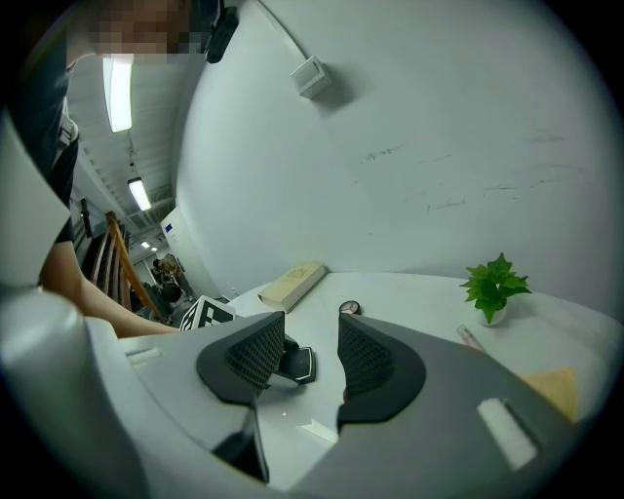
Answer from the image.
### How far back from the lens is the spot at pixel 320,246?
0.525 m

### whats closer to the camera the spot at pixel 363,210 or the spot at pixel 250,142
The spot at pixel 363,210

### Please tell me the depth of the spot at pixel 244,278 as seen from the camera.
1.194 m

### Give an estimate of the distance between the spot at pixel 320,246 and the spot at pixel 244,278.
0.954 m

### Range to the spot at pixel 364,204?
0.371 m

### Find the distance between the spot at pixel 176,229 and the camera.
2.293 m

### How far from the camera would you say the spot at pixel 182,262 is?
2.545 m

